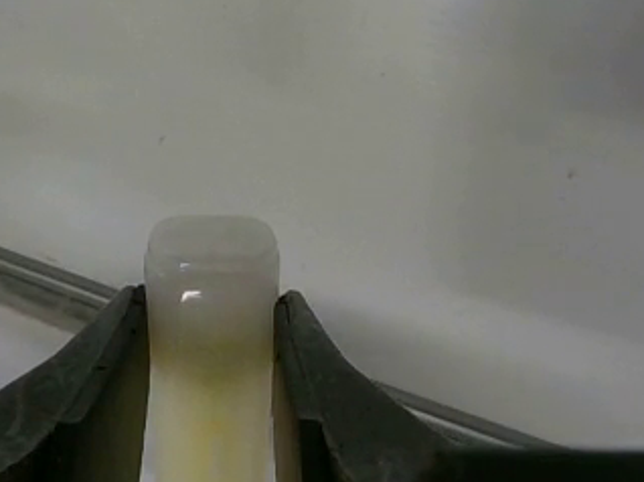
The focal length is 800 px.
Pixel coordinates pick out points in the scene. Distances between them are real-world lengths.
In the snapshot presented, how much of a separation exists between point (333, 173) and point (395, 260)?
0.04m

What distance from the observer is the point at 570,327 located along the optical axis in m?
0.28

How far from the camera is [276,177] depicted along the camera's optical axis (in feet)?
0.93

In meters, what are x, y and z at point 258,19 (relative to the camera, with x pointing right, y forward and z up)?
(-0.019, 0.237, 0.067)

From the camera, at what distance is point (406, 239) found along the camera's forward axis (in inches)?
10.97

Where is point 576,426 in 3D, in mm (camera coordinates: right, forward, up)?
(94, 311, -69)

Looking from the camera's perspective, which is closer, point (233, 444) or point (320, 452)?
point (320, 452)

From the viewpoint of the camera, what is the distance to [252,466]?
15.8 centimetres

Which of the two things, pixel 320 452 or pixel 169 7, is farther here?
pixel 169 7

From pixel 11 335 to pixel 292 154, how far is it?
283 mm

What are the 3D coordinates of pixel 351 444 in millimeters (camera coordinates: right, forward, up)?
(3, 80, -20)

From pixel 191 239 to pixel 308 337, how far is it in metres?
0.03

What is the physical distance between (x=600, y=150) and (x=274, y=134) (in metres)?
0.10

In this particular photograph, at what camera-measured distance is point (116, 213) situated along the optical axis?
0.34m

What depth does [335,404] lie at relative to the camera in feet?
0.30

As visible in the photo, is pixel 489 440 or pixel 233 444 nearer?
pixel 233 444

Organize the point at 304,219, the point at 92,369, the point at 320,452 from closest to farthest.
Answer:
the point at 320,452 → the point at 92,369 → the point at 304,219

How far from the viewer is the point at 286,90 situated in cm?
25.3

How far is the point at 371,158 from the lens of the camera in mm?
258

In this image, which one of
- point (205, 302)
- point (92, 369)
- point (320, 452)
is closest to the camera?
point (320, 452)

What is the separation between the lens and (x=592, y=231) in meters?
0.24

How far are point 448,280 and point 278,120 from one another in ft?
0.27
